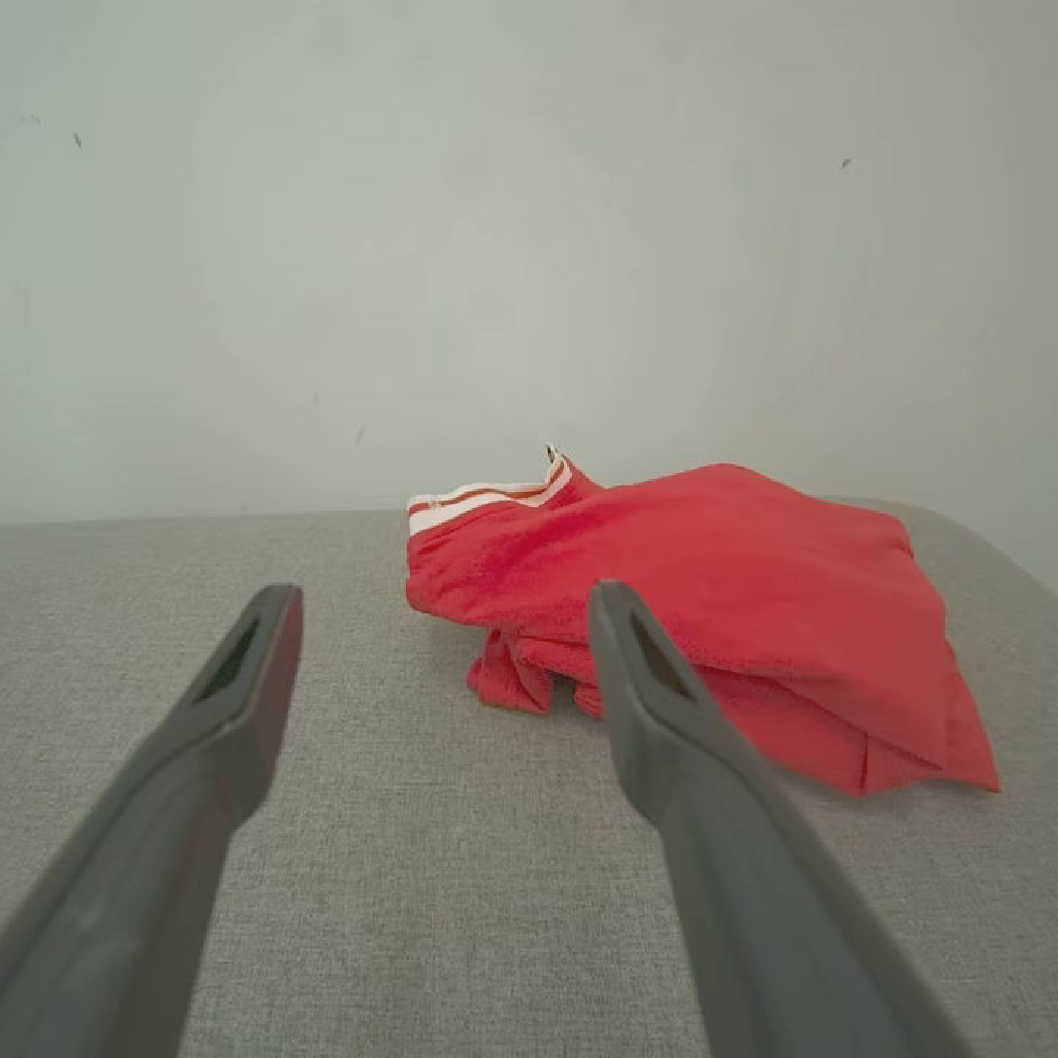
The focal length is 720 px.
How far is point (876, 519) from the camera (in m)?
0.32
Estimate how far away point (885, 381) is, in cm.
56.8
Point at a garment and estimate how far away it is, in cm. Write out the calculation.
Pixel: (798, 607)
Opposite edges: (412, 534), (956, 670)
Apparent size = √((956 - 412)² + (670 - 534)²) = 561 px
True size ≈ 20.9 cm
Depth = focal length × true size / apparent size = 720 × 20.9 / 561 = 26.8 cm
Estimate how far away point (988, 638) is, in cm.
34.4
